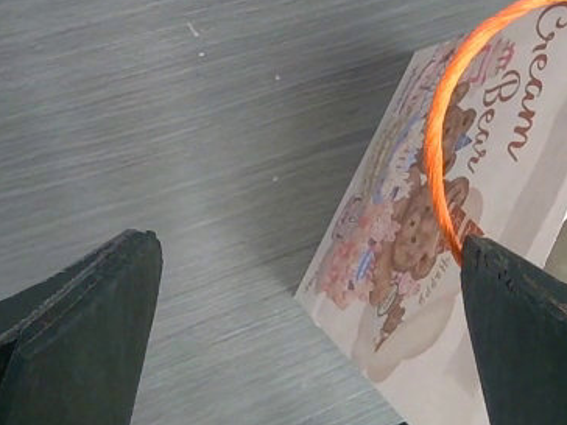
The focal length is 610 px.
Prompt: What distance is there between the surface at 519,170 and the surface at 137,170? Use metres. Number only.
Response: 0.261

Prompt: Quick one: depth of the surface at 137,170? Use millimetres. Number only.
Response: 424

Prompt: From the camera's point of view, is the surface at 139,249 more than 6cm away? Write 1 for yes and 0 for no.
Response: 1

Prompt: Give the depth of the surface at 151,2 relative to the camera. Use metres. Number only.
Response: 0.412

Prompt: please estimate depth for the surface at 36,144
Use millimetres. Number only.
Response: 408

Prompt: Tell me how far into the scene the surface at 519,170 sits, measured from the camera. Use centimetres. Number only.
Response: 25.6

